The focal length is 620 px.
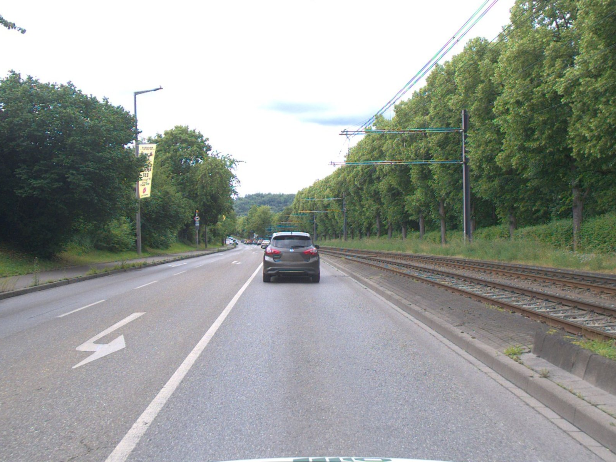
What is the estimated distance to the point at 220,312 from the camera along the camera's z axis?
38.1 feet

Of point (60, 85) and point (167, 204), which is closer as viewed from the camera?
point (60, 85)

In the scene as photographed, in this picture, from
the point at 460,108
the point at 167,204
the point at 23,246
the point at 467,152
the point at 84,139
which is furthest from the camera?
the point at 167,204

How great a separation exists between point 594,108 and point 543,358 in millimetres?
19796

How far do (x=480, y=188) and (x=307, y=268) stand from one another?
2286 cm

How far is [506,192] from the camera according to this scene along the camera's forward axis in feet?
123

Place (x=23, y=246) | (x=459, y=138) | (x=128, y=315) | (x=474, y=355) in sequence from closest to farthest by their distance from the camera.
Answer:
1. (x=474, y=355)
2. (x=128, y=315)
3. (x=23, y=246)
4. (x=459, y=138)

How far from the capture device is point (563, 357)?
20.9ft

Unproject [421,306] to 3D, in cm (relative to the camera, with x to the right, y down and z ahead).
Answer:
(213, 135, 1164)

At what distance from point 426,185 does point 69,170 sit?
34.3 metres

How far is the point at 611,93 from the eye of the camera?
21784 mm

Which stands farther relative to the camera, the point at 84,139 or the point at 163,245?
the point at 163,245

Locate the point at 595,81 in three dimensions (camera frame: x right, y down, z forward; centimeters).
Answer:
(1070, -532, 2309)

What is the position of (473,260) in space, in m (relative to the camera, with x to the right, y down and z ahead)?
(7.99, 1.35, 30.02)

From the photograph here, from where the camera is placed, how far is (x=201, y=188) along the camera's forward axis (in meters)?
76.0

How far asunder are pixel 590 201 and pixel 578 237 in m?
2.84

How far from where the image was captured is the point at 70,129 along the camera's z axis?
25.4m

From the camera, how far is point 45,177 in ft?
83.9

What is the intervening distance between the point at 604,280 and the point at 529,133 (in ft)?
42.9

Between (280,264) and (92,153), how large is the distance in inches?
478

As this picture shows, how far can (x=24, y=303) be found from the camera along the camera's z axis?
14.7 metres

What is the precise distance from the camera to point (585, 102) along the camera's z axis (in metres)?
23.6

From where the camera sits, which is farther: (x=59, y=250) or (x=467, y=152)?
(x=467, y=152)
